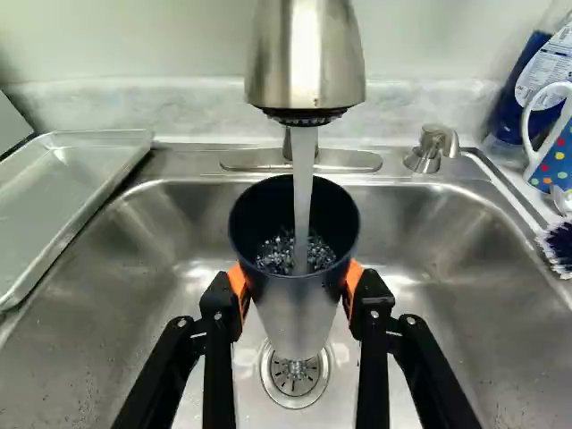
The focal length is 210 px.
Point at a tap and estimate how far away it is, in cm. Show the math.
Location: (440, 138)
Edges: (423, 172), (448, 127)
Apparent size = √((448 − 423)² + (172 − 127)²) = 51 px
Real size ≈ 7.3 cm
Distance from the camera = focal length × real size / apparent size = 210 × 7.3 / 51 = 30.1 cm
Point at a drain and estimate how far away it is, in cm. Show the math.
Location: (295, 383)
Edges: (260, 372), (328, 380)
Apparent size = √((328 − 260)² + (380 − 372)²) = 68 px
Real size ≈ 11.0 cm
Distance from the camera = focal length × real size / apparent size = 210 × 11.0 / 68 = 34.0 cm
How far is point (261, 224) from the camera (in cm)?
14.8
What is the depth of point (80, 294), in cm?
25.1
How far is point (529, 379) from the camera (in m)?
0.221
